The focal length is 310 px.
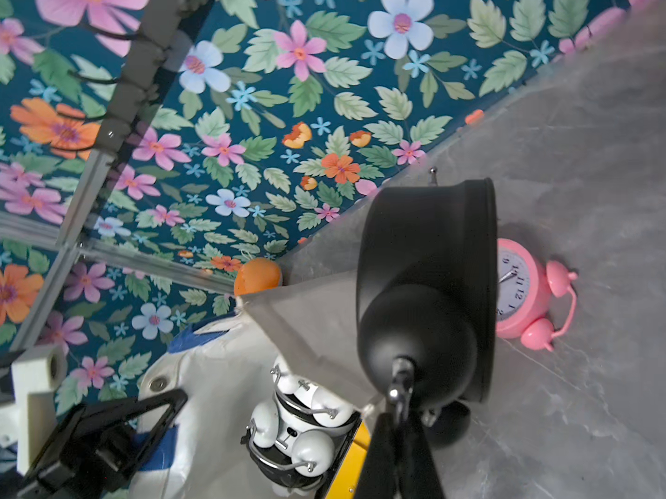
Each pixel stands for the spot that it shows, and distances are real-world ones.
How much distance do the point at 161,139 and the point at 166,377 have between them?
42.1 cm

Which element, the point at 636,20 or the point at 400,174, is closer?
the point at 636,20

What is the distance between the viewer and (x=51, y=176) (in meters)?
0.700

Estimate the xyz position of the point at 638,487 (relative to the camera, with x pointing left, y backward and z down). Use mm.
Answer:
(-254, -217, 187)

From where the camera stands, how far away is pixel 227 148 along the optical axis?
0.614 meters

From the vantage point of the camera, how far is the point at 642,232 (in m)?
0.265

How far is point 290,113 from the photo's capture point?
53.3 cm

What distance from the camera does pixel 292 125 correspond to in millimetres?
553

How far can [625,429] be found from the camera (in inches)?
9.20

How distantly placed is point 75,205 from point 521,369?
86.9 cm

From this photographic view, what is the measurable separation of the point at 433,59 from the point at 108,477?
1.861 ft

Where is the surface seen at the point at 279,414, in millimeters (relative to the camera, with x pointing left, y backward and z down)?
(60, -397, 187)

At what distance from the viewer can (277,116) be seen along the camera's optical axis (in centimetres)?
54.1

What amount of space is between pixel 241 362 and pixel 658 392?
0.417m

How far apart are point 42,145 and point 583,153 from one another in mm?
847

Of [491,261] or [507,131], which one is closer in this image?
[491,261]

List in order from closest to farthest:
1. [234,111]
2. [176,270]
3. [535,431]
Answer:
[535,431] → [234,111] → [176,270]

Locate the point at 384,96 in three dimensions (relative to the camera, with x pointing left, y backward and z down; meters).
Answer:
(-0.083, -0.481, -0.223)

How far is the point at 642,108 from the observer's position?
11.76 inches

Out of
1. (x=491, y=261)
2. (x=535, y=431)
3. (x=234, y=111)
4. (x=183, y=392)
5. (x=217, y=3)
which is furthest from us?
(x=234, y=111)

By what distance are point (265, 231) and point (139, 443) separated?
0.527m

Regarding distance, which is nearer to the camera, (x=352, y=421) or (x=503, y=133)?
(x=352, y=421)

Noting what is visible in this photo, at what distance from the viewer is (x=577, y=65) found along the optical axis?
0.379m
